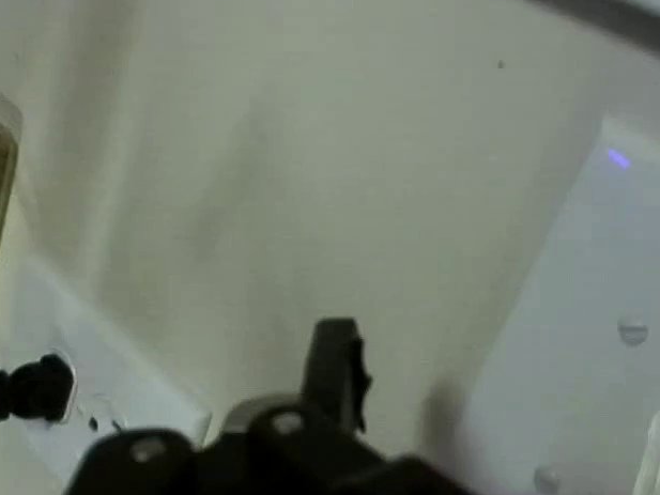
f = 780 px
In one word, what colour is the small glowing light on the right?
Blue
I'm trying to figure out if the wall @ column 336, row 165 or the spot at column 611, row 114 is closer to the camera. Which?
the spot at column 611, row 114
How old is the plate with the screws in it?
Can't tell from the photo
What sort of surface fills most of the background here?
It's a plain, pale cream-coloured wall.
